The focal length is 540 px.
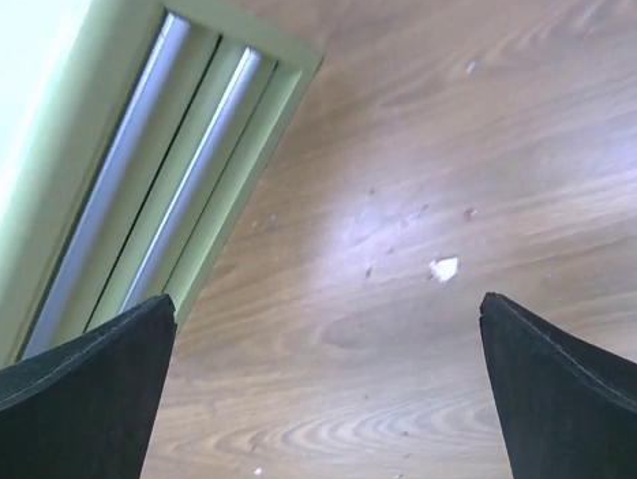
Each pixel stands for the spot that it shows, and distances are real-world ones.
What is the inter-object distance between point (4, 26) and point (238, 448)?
0.327 m

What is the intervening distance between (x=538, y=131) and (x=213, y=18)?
19.2 centimetres

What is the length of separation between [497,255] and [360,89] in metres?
0.143

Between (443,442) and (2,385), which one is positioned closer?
(2,385)

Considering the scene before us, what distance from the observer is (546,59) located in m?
0.304

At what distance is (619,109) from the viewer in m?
0.288

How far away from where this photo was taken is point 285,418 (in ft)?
1.319

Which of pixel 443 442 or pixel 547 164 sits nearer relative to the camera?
pixel 547 164

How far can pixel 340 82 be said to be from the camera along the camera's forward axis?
14.47 inches

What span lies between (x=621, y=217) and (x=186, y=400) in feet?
1.152

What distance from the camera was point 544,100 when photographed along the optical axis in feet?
1.004

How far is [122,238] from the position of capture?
33.5 centimetres

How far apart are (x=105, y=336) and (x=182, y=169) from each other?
0.230 metres

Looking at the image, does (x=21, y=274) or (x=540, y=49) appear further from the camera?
(x=540, y=49)

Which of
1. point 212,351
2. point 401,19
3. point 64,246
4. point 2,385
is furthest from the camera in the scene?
point 212,351

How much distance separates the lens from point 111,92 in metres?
0.249

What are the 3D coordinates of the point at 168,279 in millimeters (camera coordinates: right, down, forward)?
(-110, 29, 401)

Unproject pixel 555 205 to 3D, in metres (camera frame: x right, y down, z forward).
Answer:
(0.139, -0.020, 0.306)

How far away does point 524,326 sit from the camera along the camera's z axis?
4.42 inches

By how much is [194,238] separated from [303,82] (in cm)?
13.6

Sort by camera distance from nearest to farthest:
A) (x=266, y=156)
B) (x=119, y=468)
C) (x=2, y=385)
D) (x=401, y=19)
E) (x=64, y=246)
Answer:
(x=2, y=385) → (x=119, y=468) → (x=64, y=246) → (x=401, y=19) → (x=266, y=156)

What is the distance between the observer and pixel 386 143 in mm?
354

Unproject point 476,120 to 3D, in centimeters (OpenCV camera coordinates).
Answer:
(9.8, -7.3, 32.5)
